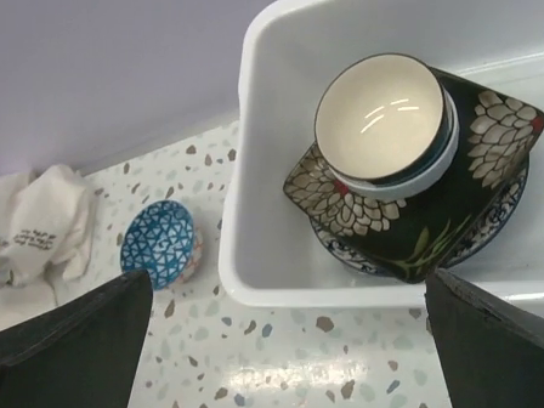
Give the depth of the cream bowl near <384, 122> relative to the camera.
15.4 inches.
Point <287, 230> is how far from point <480, 278>?
7.6 inches.
I'd like the distance from the camera to point <372, 216>.
18.1 inches.
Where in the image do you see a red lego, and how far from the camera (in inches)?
I don't see any red lego in this image.
Find a blue-patterned plate. Give the pixel, then the depth in inches.
<344, 248>, 18.2 inches
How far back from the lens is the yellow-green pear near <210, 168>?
No yellow-green pear in view, so I can't say.
